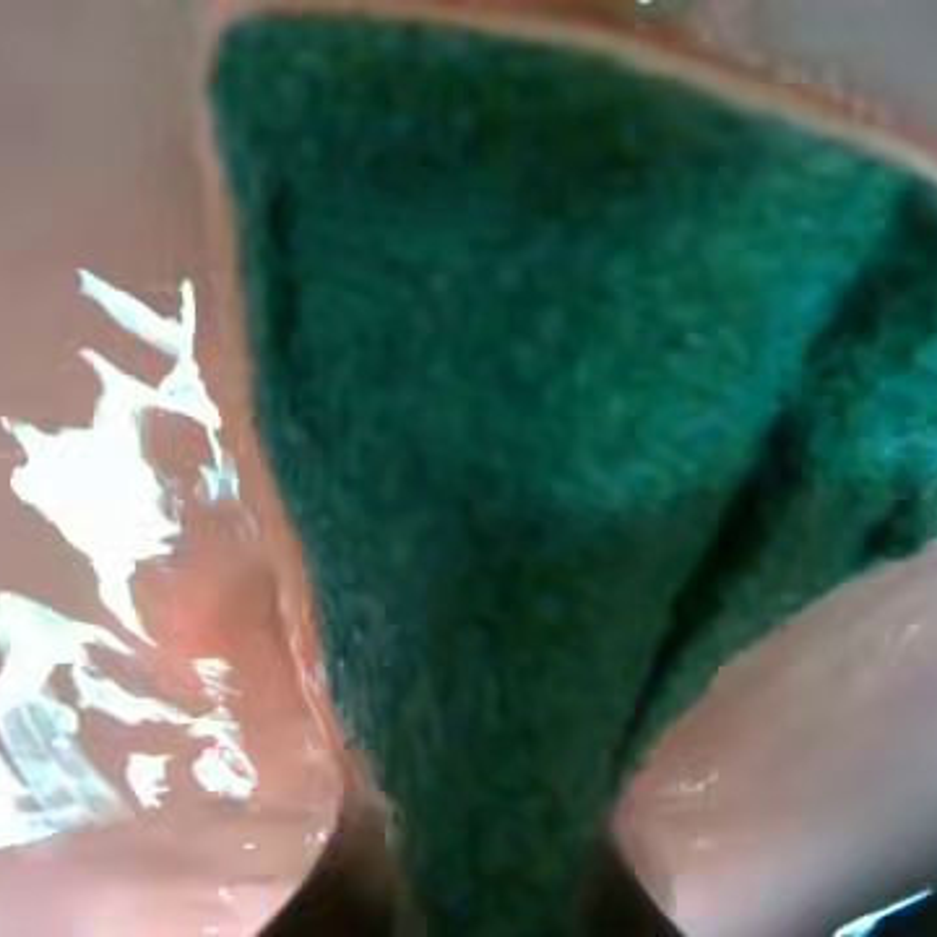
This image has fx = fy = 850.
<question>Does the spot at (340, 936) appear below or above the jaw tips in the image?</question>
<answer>below</answer>
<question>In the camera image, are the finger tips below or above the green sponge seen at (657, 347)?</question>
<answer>below</answer>
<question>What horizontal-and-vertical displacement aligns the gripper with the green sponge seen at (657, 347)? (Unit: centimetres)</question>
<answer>right by 1.6, then up by 5.1</answer>
